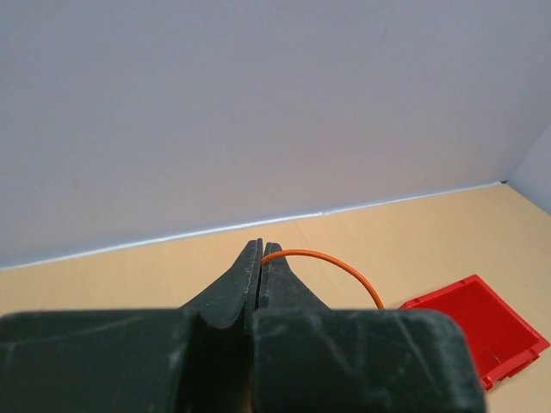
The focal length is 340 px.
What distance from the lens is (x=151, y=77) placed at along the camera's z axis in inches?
15.75

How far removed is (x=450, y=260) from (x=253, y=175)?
395 millimetres

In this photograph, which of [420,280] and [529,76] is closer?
[420,280]

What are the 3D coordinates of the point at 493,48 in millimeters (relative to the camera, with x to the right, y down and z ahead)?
(361, -273, 558)

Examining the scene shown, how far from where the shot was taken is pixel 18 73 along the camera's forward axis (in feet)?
1.15

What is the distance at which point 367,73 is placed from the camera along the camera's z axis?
503 mm

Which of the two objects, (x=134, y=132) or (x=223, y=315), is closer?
(x=223, y=315)

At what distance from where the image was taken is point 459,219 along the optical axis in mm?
716

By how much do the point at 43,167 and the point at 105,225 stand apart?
4.94 inches

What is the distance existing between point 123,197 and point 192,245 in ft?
0.45

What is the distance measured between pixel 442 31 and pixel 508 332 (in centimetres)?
44.2

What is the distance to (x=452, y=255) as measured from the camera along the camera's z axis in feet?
2.07

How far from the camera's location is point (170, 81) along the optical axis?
16.16 inches

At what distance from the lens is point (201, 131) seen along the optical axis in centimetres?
47.0

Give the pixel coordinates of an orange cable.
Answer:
(331,258)

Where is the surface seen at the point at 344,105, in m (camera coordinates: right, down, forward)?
(0.105, -0.166, 0.527)

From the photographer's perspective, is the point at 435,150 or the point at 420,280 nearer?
the point at 420,280

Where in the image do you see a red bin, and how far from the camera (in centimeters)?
(482,331), 48.3 centimeters

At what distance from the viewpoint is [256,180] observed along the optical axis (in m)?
0.57
